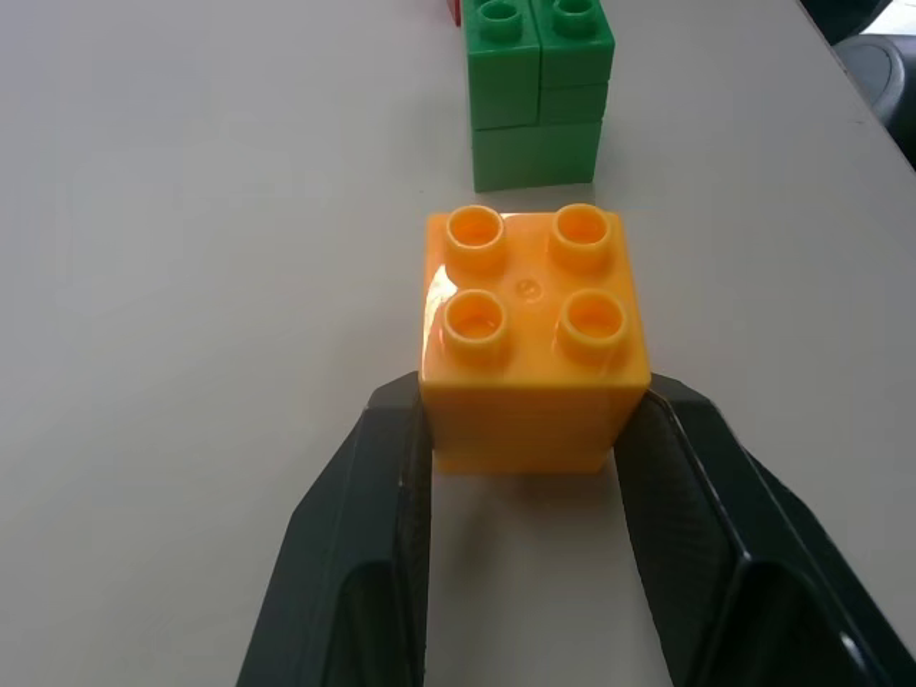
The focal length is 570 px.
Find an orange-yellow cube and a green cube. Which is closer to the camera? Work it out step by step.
Orange-yellow cube: pixel (536, 361), depth: about 7.9 cm
Green cube: pixel (501, 35), depth: about 11.3 cm
Comparison: 7.9 < 11.3
Answer: orange-yellow cube
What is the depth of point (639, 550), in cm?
8.9
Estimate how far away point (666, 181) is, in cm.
13.8
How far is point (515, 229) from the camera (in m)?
0.093
